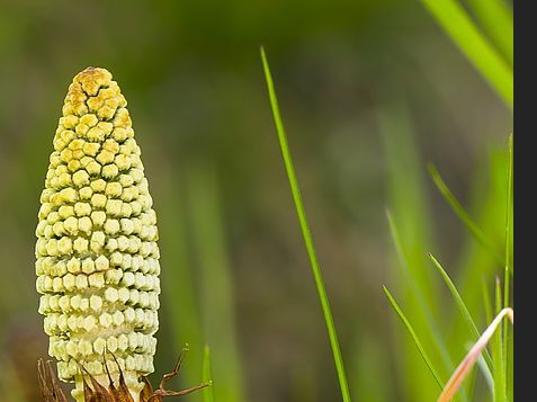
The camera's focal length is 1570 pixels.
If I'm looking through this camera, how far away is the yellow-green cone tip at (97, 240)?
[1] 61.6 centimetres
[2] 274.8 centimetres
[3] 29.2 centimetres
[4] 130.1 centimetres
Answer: 3
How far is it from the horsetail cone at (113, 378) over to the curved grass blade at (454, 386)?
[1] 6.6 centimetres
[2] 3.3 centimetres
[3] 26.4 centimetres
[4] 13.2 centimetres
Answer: 1
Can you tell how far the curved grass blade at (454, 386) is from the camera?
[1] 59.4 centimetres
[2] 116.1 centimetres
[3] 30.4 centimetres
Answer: 3
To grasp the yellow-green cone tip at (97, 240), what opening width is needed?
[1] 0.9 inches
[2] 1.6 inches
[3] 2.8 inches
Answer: 1
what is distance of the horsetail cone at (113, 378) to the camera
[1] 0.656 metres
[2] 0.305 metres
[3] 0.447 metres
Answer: 2
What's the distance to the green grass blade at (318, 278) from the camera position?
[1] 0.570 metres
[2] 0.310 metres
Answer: 2
